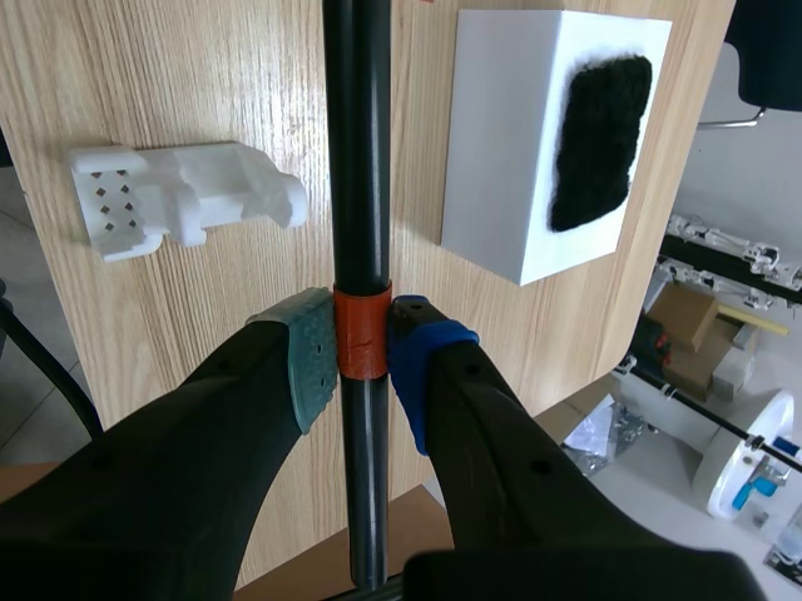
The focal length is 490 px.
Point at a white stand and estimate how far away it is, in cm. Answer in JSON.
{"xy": [183, 198], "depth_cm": 19.5}
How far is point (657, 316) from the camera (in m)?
1.97
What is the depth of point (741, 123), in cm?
87.4
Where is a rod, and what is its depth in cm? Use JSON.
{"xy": [356, 150], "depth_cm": 9.9}
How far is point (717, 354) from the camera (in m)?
1.85
